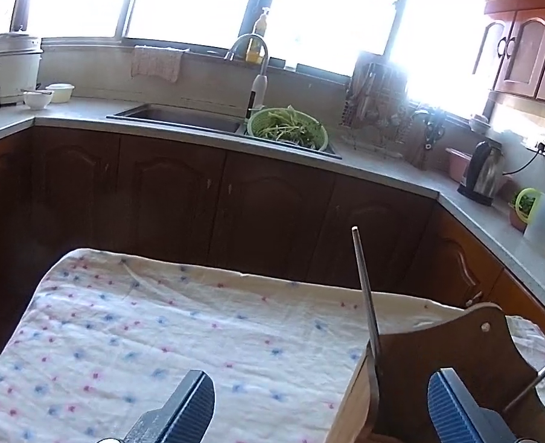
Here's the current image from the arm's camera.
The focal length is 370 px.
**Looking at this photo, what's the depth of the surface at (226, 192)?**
Estimated at 1.201 meters.

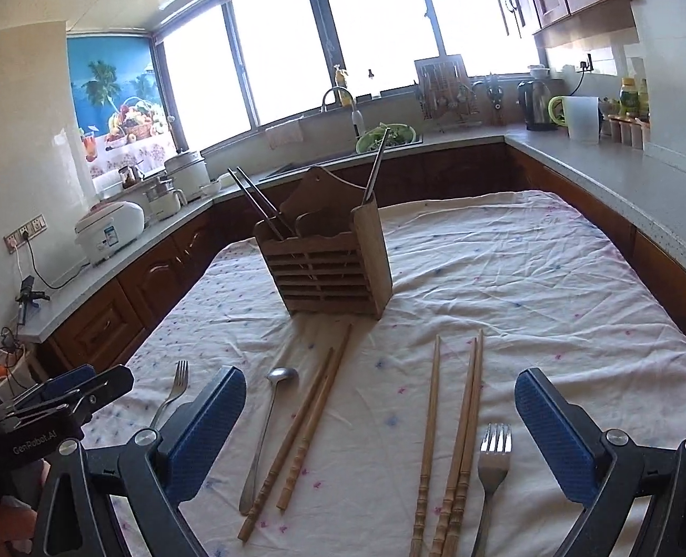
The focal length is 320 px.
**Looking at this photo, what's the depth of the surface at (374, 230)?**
Estimated at 0.384 meters.

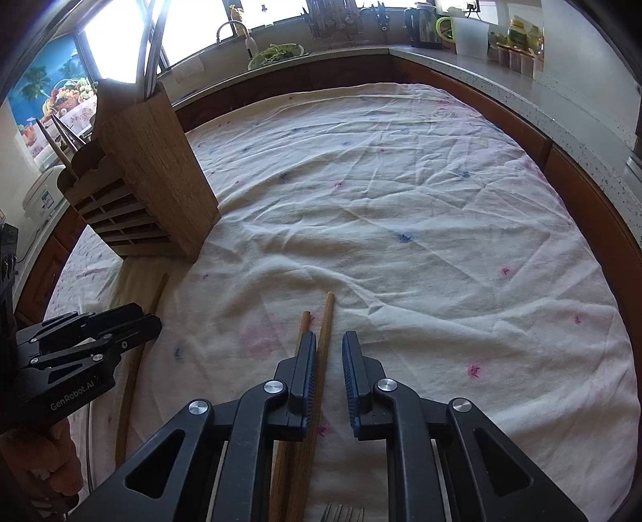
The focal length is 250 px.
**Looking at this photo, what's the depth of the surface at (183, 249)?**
Estimated at 0.177 meters.

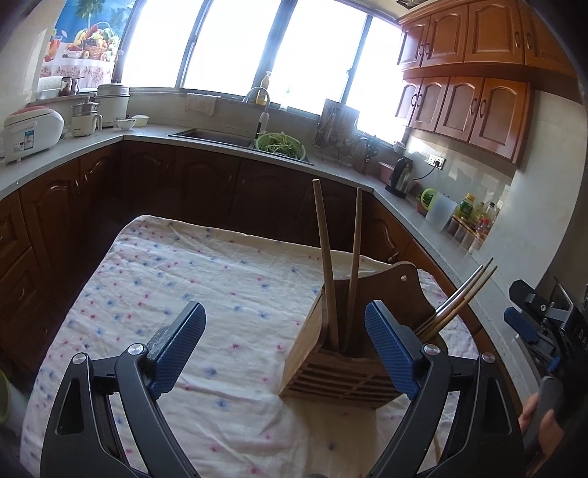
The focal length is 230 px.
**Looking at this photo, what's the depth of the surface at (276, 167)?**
Estimated at 1.095 meters.

